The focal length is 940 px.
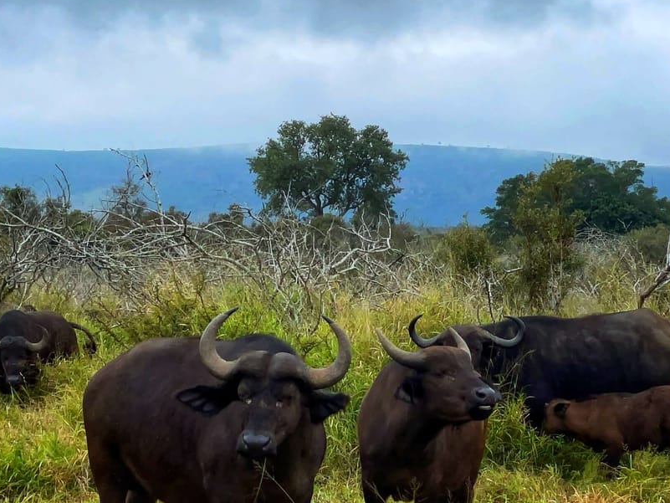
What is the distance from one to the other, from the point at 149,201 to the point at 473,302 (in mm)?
5026

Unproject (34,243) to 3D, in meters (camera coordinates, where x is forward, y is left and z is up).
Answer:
(14.09, 4.18, 0.13)

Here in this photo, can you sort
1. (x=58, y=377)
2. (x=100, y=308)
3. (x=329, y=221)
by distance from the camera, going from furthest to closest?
(x=329, y=221), (x=100, y=308), (x=58, y=377)

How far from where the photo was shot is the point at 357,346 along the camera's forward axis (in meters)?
9.57

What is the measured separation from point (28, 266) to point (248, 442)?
1006 centimetres

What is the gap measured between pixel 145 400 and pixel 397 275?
8.37m

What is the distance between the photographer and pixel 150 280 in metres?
12.2

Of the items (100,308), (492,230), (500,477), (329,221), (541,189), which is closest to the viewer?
(500,477)

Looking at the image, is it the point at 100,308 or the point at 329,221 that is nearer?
the point at 100,308

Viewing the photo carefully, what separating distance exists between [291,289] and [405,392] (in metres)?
6.27

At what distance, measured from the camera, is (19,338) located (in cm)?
1069

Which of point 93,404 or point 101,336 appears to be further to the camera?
point 101,336

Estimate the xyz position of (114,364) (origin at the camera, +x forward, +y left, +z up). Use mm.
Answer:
(5479, 1200, -625)

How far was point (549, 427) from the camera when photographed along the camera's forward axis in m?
7.89

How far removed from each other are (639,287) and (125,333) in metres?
6.37

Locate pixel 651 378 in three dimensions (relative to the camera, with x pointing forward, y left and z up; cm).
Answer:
(843, -293, -119)

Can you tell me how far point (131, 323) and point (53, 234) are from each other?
1427 mm

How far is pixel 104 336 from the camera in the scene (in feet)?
38.9

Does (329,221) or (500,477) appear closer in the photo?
(500,477)

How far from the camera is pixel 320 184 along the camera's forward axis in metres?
35.9

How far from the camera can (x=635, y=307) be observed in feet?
38.1

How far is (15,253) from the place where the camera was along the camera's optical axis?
13.6 m

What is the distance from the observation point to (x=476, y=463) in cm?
547
